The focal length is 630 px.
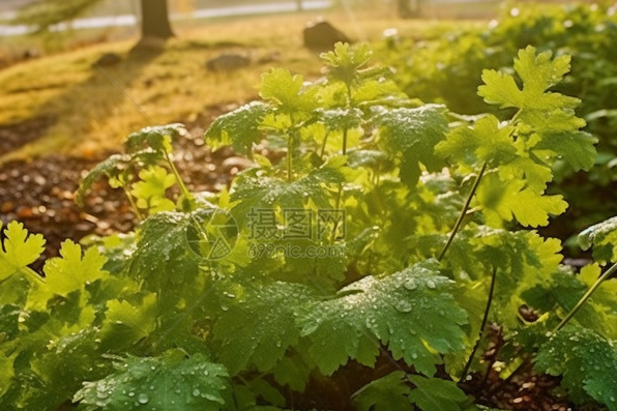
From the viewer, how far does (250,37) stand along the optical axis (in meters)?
13.8

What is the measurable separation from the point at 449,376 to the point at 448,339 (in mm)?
738

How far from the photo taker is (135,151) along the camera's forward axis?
2.04m

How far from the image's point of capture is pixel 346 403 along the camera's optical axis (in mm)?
1999

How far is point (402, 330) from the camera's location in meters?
1.38

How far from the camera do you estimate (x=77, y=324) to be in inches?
69.3

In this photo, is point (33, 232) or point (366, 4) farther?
point (366, 4)

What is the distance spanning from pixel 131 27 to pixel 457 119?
5572 cm

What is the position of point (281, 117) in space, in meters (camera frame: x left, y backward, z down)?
(0.08, -1.93, -0.27)

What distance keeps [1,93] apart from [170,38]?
14.0 feet

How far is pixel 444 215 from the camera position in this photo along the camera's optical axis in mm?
2062

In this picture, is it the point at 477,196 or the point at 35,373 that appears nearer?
the point at 35,373

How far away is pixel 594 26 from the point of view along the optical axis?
7377mm

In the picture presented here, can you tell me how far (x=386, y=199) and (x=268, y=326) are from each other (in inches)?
30.3

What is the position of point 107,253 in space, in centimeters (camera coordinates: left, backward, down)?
(75, -230, 18)

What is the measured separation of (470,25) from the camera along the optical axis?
11.4m

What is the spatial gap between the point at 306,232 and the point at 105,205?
3166 mm

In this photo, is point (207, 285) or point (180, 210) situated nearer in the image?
point (207, 285)

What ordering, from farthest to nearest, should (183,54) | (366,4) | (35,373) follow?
1. (366,4)
2. (183,54)
3. (35,373)

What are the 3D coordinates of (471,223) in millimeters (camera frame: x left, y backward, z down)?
(-555, -2193, 62)

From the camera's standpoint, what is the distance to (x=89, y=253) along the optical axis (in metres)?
1.83

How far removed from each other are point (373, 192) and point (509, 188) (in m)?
0.45

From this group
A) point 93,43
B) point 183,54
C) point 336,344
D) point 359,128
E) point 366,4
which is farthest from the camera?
point 366,4
